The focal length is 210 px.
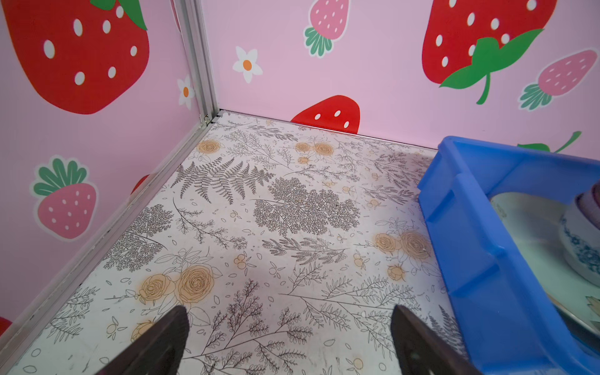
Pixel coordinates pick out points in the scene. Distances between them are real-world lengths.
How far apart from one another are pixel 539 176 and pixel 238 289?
421 mm

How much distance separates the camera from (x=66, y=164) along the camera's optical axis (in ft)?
0.81

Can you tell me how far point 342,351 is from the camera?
201 millimetres

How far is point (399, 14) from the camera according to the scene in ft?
1.14

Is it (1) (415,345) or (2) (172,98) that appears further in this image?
(2) (172,98)

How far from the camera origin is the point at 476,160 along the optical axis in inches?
11.39

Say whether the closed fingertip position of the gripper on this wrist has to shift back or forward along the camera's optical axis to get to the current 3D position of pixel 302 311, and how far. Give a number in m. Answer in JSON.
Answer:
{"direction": "forward", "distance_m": 0.127}

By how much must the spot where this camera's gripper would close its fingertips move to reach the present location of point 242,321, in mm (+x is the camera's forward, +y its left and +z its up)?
(117, 48, -65)

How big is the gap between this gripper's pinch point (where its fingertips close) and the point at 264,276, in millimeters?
154

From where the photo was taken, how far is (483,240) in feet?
0.59

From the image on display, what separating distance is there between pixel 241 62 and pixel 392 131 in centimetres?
35.7

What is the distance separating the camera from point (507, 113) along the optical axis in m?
0.41

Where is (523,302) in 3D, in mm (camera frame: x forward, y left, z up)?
(149, -165, -69)

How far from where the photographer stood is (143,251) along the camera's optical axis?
0.25m

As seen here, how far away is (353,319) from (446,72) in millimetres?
433

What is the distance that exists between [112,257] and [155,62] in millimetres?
295

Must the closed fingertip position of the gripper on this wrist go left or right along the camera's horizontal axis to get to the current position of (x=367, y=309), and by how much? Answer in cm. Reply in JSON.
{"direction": "right", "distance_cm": 8.3}

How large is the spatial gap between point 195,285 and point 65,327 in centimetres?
11.6

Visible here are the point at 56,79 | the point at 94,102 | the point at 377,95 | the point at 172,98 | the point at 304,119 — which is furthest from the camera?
the point at 304,119

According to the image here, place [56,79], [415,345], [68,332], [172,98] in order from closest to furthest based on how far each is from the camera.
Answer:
[415,345] → [68,332] → [56,79] → [172,98]

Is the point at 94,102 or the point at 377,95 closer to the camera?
the point at 94,102

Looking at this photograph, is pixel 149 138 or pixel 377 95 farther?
pixel 377 95

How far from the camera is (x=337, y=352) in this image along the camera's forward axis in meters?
0.20

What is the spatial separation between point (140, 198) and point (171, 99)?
19.8 cm

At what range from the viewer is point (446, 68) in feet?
1.25

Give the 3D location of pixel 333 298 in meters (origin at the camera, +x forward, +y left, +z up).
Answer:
(0.231, -0.046, -0.104)

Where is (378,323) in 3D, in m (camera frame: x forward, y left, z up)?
(0.218, -0.091, -0.124)
